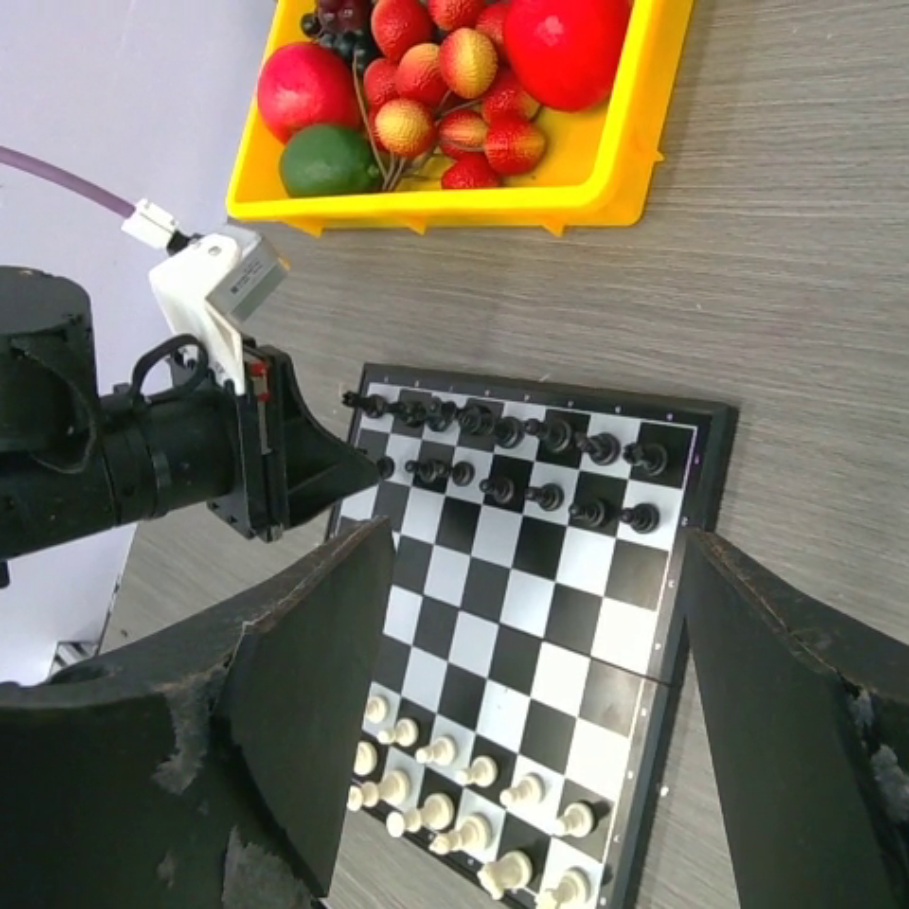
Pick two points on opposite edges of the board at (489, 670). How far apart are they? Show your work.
Actual size ~ 28.0 cm
Edges: (448, 866), (551, 385)
Size in the image = sqrt((551 - 448)**2 + (866 - 385)**2) = 492 px
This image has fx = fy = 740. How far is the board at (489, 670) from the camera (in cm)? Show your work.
Distance = focal length * actual size / size in the image = 740 * 28.0 / 492 = 42.1 cm
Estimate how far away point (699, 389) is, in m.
0.393
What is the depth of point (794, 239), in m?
0.375
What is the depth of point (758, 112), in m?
0.399
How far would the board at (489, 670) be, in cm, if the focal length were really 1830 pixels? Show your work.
Distance = focal length * actual size / size in the image = 1830 * 28.0 / 492 = 104.1 cm
